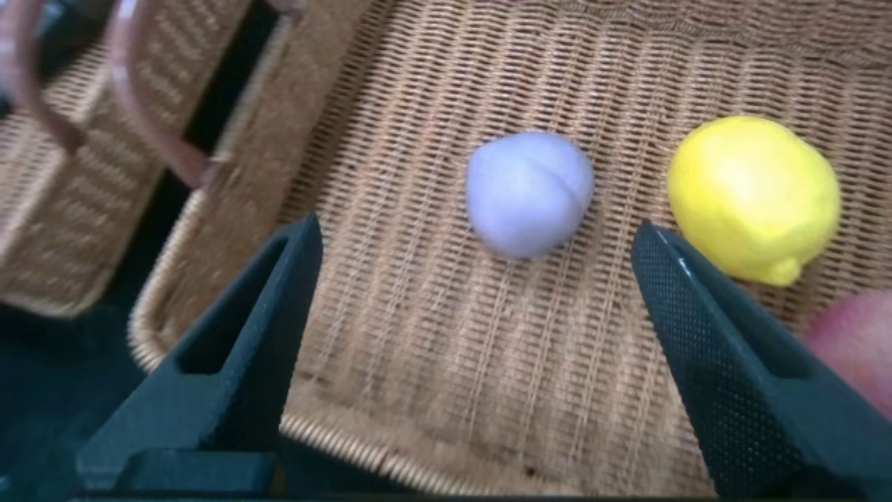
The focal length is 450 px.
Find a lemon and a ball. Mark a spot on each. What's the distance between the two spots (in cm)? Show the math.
Lemon: at (753, 195), depth ≈ 19.5 cm
Ball: at (530, 193), depth ≈ 22.0 cm
Offset in the image plane ≈ 9.3 cm
Depth offset = 22.0 - 19.5 = 2.5 cm
Total distance = √(offset in the image plane² + depth offset²) = √(9.3² + 2.5²) = 9.6 cm
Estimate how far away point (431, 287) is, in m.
0.261
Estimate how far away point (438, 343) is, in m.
0.252
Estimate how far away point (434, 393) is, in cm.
24.4
